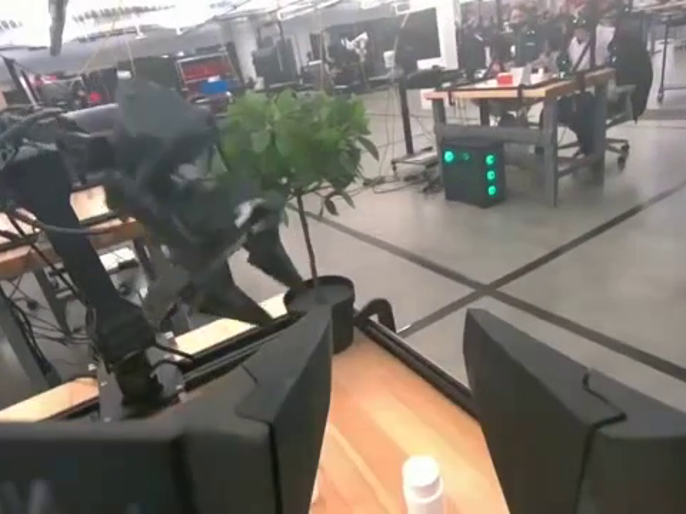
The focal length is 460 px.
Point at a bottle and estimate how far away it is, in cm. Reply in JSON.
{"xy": [428, 486], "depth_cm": 44.4}
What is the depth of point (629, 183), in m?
3.618
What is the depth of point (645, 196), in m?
3.334
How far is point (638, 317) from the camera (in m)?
2.104
